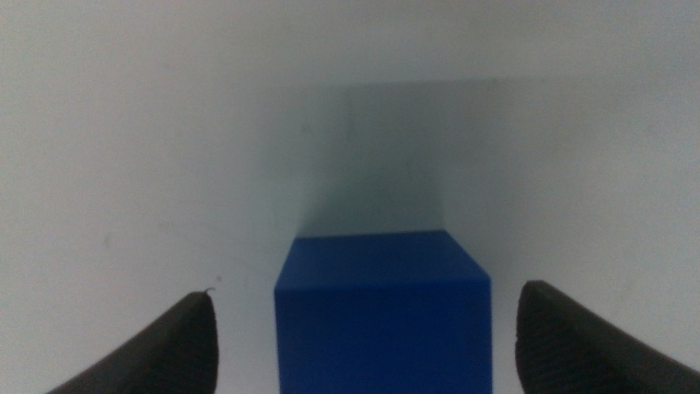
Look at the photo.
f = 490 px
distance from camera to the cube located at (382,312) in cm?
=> 12 centimetres
